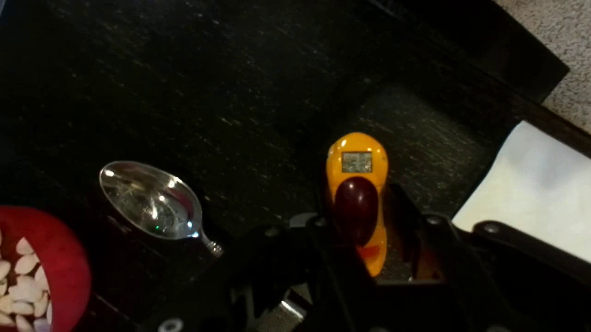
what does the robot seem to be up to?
reaching for or handling the orange gadget
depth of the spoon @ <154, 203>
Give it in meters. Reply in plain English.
It's about 0.219 metres away.
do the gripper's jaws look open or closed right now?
hard to tell from here
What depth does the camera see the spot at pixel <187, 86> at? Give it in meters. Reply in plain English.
I'd say 0.224 metres.
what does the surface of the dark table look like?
it's black or very dark brown with lots of fine, light scratches or grain marks.
